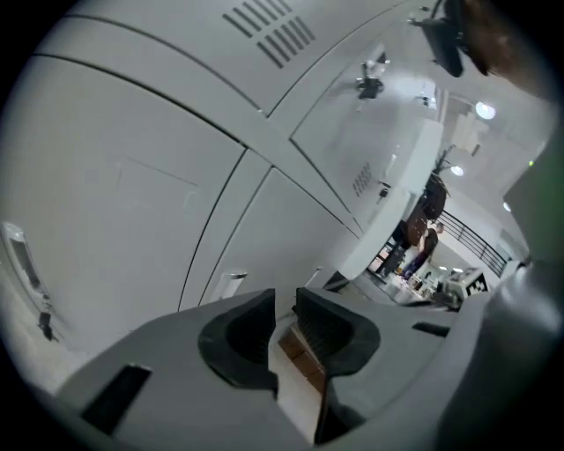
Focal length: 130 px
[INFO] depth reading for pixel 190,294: 148 mm.
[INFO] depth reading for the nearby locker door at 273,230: 177 mm.
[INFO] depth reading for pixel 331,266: 485 mm.
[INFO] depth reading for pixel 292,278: 314 mm.
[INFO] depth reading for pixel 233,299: 79 mm.
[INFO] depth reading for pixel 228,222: 131 mm.
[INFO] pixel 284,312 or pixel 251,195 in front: Pixel 251,195.
